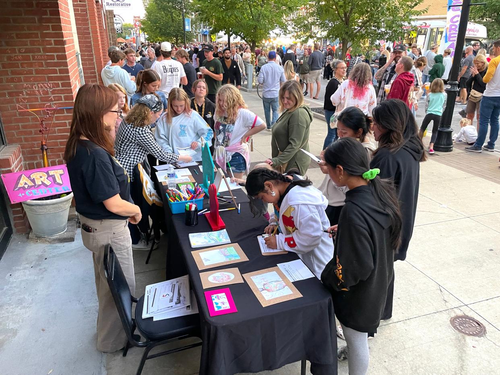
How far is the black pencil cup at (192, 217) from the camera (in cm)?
321.7
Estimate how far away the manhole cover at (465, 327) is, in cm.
329.1
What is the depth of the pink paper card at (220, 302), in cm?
220.7
